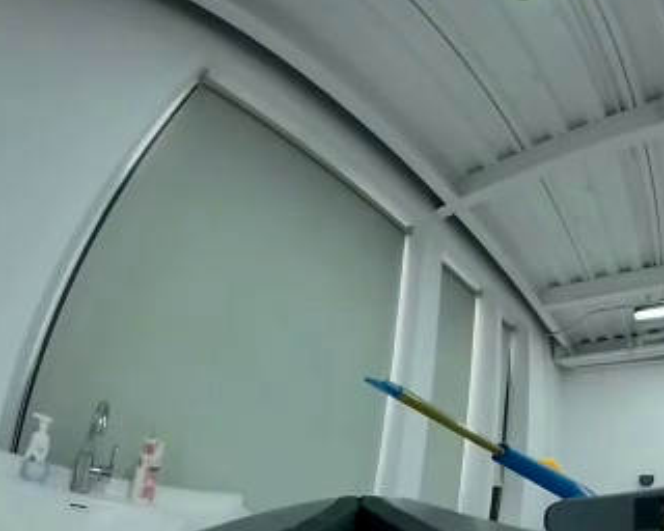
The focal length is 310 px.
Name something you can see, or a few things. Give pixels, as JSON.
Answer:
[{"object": "squeegee", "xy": [494, 449]}]

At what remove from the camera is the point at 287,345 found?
133.7 cm

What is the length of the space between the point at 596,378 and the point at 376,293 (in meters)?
3.462

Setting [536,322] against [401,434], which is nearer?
[401,434]

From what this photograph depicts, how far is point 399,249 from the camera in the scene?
2.082 metres

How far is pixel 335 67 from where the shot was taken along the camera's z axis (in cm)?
161.5

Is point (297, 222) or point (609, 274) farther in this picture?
point (609, 274)

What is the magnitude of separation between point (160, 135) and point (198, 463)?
1.338 metres

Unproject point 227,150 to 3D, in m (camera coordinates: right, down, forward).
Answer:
(-0.490, -0.555, 1.484)

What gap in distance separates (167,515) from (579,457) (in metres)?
4.246

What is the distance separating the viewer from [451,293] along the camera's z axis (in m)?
2.331

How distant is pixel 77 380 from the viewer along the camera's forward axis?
81.6 cm

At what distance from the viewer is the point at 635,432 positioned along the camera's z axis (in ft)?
7.545

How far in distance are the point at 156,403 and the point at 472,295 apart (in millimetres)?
2443

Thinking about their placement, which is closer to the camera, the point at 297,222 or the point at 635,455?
the point at 297,222

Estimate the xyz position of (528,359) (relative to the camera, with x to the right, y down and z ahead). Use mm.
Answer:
(1918, 842, 2616)

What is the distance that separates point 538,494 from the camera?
2141 millimetres

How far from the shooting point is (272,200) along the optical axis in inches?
61.28
